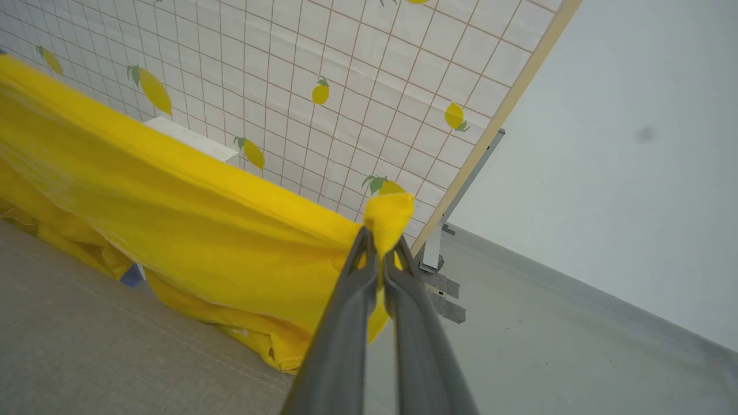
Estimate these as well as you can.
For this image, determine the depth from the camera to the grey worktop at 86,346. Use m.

0.176

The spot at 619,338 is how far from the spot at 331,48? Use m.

1.014

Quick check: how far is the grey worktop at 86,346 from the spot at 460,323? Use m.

0.671

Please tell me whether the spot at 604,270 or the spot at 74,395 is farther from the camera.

spot at 604,270

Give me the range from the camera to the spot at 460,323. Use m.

0.682

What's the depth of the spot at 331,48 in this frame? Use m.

0.450

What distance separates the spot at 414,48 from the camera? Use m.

0.421

